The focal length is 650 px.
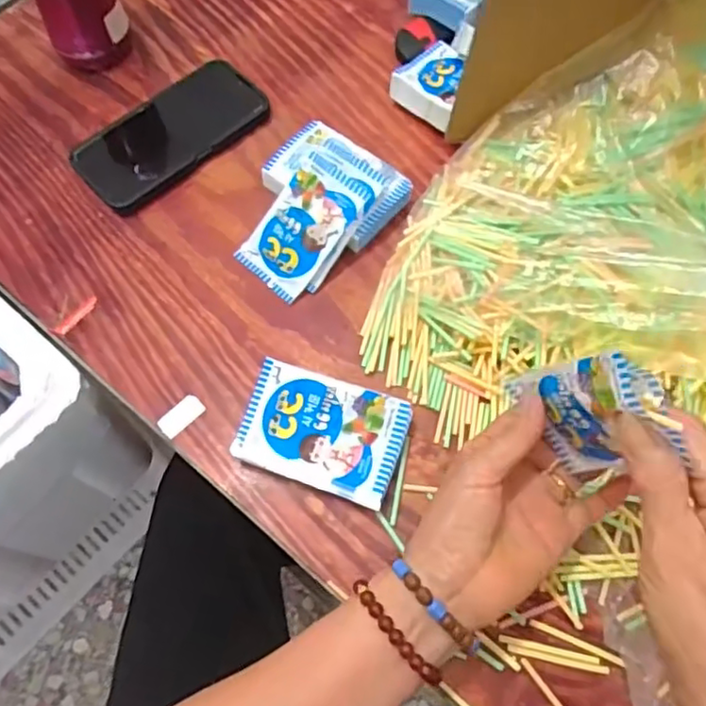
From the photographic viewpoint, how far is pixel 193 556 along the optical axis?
0.574 m

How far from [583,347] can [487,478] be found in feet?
0.545

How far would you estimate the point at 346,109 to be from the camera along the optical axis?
58.3 cm

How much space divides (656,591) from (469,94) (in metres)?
0.371

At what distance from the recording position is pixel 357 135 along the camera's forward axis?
567 mm

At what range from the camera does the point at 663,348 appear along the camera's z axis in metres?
0.442

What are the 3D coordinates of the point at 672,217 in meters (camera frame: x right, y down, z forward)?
(0.219, -0.093, 0.443)

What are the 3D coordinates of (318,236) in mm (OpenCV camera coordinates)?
(-26, -89, 493)

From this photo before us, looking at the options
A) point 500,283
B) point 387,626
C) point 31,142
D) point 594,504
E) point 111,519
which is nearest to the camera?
point 387,626

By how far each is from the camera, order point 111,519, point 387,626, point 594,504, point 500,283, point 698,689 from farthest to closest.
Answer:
point 111,519 > point 500,283 > point 594,504 > point 387,626 > point 698,689

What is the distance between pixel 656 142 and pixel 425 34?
0.833ft

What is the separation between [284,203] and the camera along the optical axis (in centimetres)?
50.8

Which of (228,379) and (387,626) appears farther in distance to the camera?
(228,379)

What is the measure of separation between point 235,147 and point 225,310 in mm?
163

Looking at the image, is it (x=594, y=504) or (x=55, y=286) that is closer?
(x=594, y=504)

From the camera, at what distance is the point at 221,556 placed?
573 mm

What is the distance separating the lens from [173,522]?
582mm

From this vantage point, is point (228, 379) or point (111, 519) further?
point (111, 519)

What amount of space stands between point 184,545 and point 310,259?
282 millimetres

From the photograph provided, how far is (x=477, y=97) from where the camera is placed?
0.494 m

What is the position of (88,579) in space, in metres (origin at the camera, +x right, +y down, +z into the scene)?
(-0.414, 0.354, 1.010)

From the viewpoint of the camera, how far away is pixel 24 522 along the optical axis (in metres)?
0.520

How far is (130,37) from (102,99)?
76 mm
